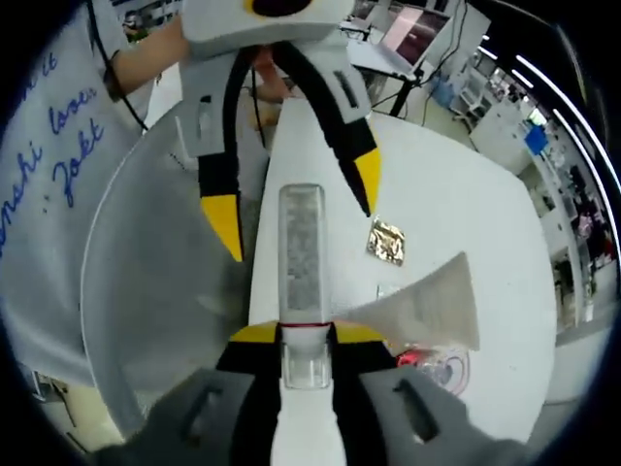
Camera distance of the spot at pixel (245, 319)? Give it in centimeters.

24.0

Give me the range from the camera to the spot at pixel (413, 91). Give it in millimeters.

1396

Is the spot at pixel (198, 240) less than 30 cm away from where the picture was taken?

yes

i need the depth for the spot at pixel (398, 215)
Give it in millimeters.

326

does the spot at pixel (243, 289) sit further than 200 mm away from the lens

yes

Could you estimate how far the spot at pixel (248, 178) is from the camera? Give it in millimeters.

318

